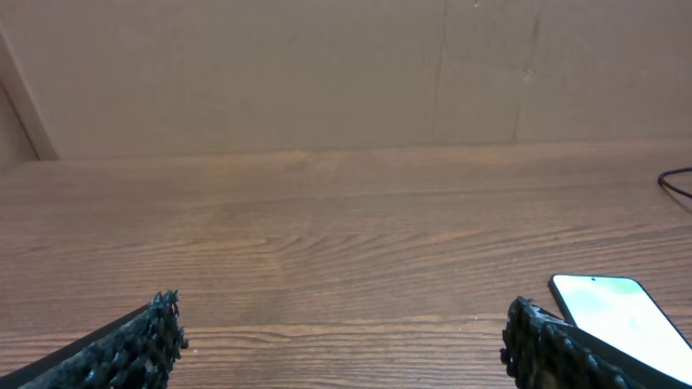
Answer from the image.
Does the phone at <607, 304> lie left or right of the jaws?
right
In the direction the gripper is pointing, how far off is the phone at <607, 304> in centimetres?
15.3
